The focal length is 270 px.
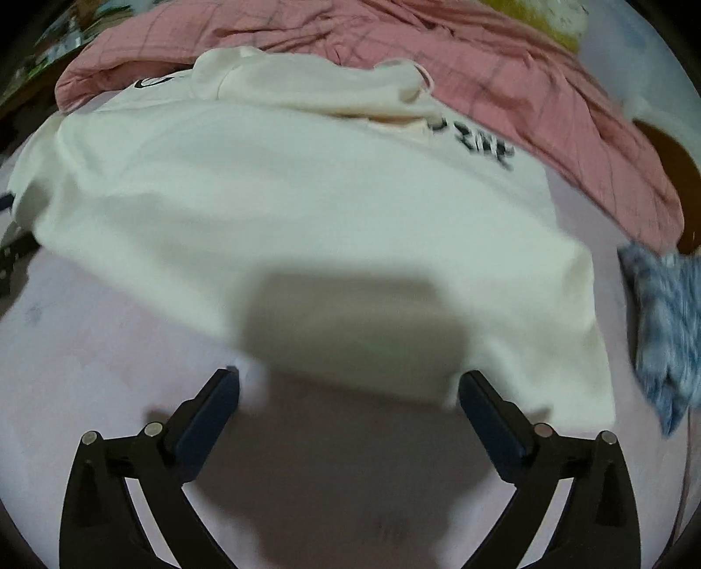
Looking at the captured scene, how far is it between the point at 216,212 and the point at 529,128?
1.488ft

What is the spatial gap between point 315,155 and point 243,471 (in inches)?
6.47

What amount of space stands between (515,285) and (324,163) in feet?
0.450

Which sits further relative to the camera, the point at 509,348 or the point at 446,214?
the point at 446,214

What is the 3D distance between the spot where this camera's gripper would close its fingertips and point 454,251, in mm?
86

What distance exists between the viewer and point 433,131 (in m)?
0.252

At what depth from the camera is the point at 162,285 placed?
0.106 m

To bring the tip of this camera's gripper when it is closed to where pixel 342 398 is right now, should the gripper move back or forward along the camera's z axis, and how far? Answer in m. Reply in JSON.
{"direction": "back", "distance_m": 0.025}

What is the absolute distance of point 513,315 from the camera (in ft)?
0.445

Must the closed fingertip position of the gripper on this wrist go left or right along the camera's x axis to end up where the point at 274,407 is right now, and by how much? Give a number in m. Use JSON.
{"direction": "left", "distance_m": 0.031}

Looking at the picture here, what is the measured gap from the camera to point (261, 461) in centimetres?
8.6

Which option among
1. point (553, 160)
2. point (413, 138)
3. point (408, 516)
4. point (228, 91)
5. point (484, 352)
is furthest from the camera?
point (553, 160)

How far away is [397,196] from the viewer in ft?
0.476

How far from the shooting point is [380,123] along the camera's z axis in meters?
0.209

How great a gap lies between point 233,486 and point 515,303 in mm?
173

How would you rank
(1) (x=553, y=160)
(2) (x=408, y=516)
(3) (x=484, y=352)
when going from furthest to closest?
(1) (x=553, y=160)
(3) (x=484, y=352)
(2) (x=408, y=516)

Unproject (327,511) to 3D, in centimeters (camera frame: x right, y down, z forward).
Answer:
(-0.9, 8.5, 8.1)

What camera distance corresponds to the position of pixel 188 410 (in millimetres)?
70

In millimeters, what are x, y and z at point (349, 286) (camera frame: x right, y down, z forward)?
(0, -4, 124)

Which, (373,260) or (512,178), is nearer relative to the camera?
(373,260)

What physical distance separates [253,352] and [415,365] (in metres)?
0.070

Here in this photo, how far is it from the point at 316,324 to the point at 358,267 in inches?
1.39

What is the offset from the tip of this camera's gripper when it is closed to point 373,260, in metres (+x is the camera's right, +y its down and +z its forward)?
(0.011, -0.053, 0.002)

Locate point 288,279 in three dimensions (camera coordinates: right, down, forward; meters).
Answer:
(-0.028, -0.007, 0.120)

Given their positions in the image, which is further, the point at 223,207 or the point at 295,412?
the point at 223,207

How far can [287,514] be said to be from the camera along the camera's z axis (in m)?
0.077

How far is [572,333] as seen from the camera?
0.443 ft
